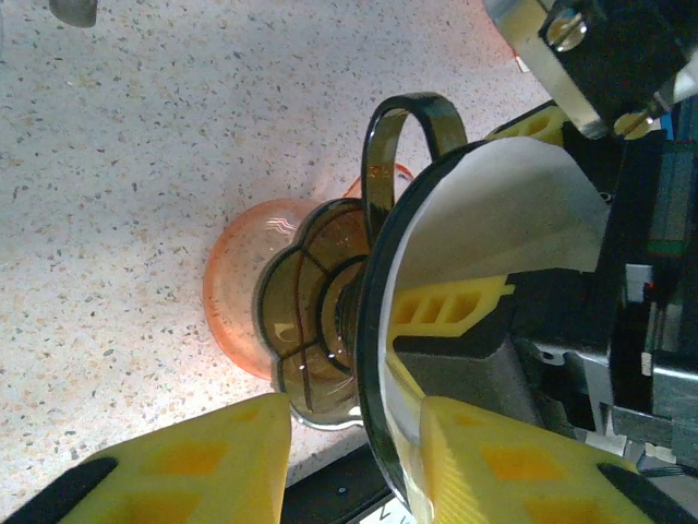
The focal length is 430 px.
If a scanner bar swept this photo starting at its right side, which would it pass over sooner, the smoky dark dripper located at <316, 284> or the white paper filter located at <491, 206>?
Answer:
The white paper filter.
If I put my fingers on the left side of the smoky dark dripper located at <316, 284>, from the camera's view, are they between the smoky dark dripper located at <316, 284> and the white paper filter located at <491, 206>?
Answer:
No.
